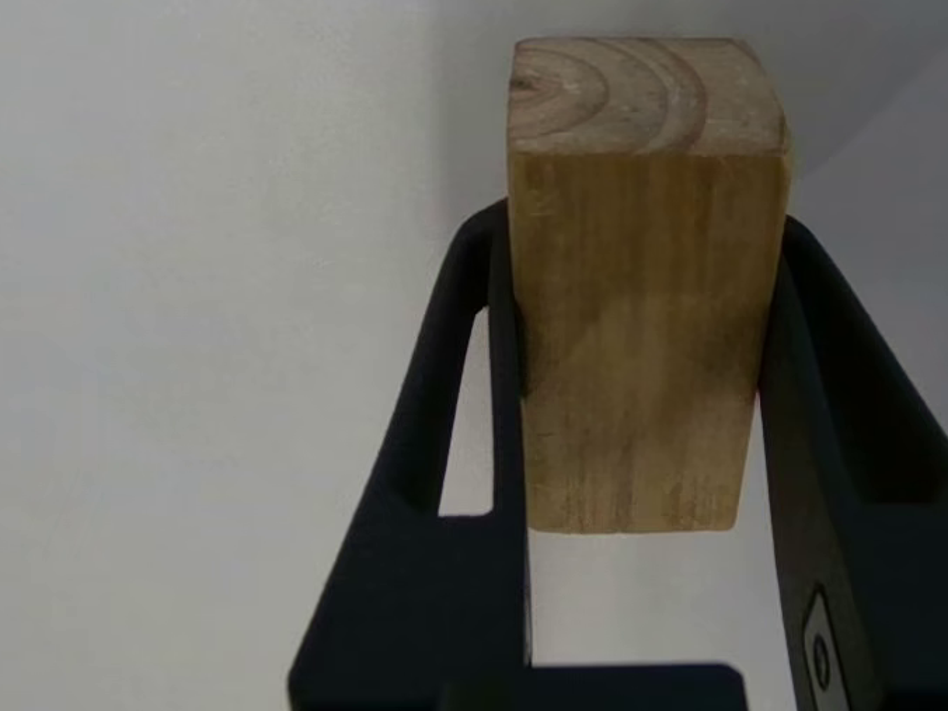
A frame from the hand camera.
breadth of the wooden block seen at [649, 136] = 29 millimeters
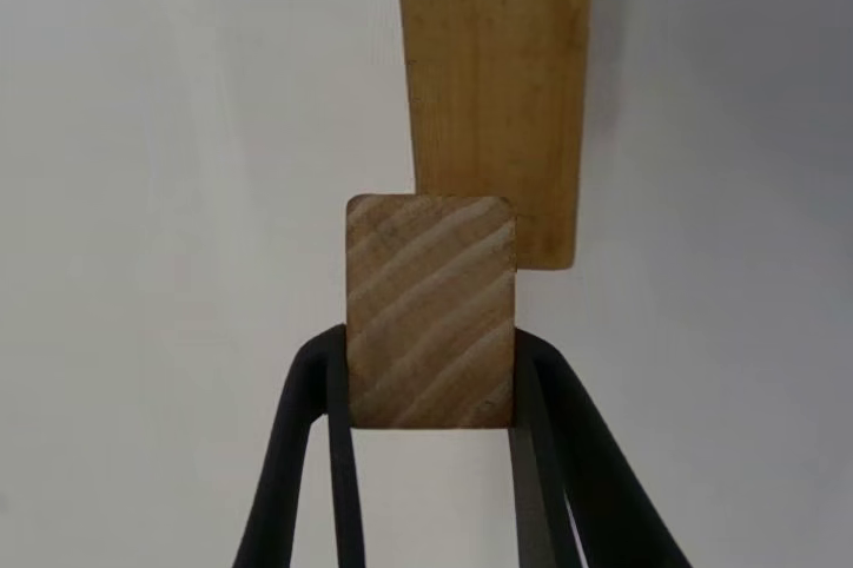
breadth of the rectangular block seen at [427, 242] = 24 millimeters
